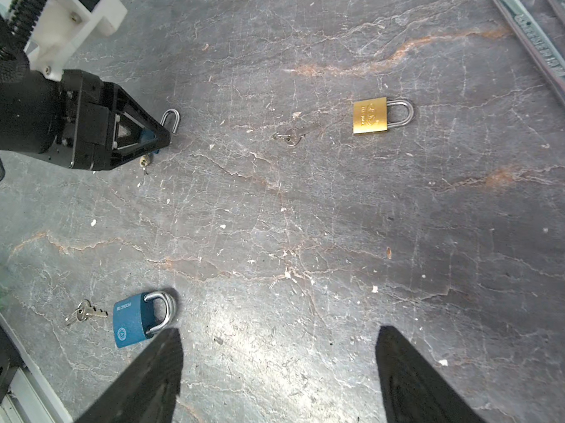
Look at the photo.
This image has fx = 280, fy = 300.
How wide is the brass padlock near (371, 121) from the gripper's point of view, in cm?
Approximately 2.4 centimeters.
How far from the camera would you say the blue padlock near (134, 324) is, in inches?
Approximately 9.6 inches.
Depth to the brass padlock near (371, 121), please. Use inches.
Approximately 8.2 inches.
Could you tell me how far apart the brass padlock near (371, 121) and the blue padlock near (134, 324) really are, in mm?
Approximately 253 millimeters.
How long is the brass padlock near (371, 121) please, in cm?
Approximately 4.4 centimeters.
